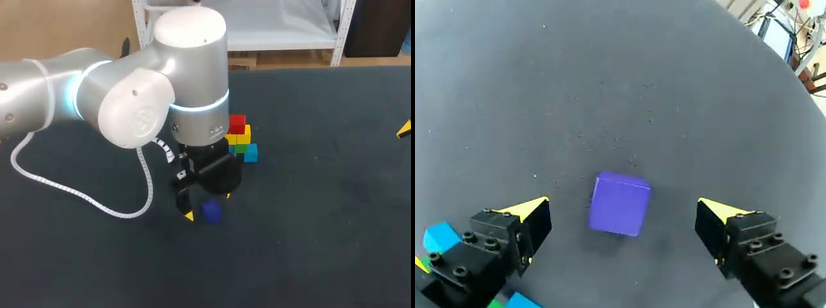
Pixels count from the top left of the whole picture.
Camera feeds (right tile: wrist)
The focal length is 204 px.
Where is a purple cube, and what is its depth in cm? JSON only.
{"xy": [621, 202], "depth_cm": 10.6}
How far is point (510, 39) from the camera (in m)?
0.147
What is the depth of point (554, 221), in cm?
13.3
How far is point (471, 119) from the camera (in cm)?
13.9
